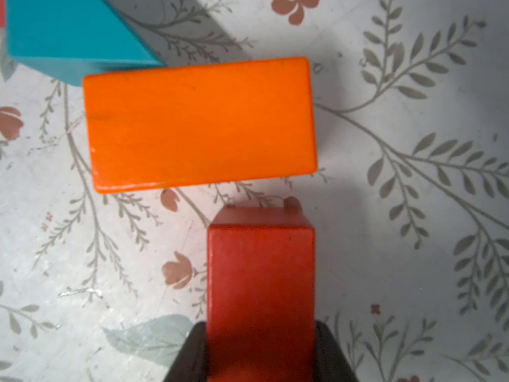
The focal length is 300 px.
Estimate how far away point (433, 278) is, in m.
0.112
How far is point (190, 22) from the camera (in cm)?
10.6
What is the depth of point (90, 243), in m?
0.108
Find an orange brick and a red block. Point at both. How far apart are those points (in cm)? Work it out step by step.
Orange brick: pixel (197, 124), depth: about 8.0 cm
Red block: pixel (259, 240), depth: about 7.8 cm
Difference across the image: about 3.3 cm
Depth difference = 8.0 - 7.8 = 0.2 cm
Total distance = sqrt(difference across the image^2 + depth difference^2) = sqrt(3.3^2 + 0.2^2) = 3.3 cm
